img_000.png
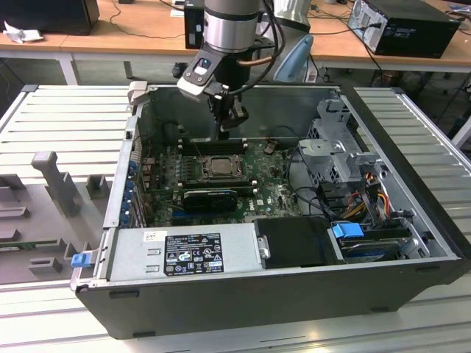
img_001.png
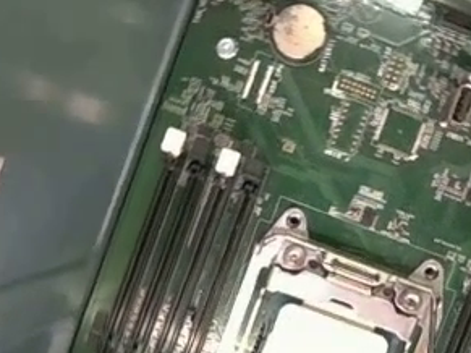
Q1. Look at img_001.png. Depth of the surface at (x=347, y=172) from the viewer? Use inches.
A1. 9.5 inches.

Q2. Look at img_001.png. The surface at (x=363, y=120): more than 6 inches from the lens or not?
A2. Yes.

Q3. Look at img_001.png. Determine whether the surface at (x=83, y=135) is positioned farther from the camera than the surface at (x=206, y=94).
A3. No.

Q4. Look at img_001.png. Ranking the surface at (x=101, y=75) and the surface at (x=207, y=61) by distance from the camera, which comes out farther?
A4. The surface at (x=207, y=61).

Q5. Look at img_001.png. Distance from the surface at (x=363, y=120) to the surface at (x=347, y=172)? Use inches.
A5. 0.8 inches.

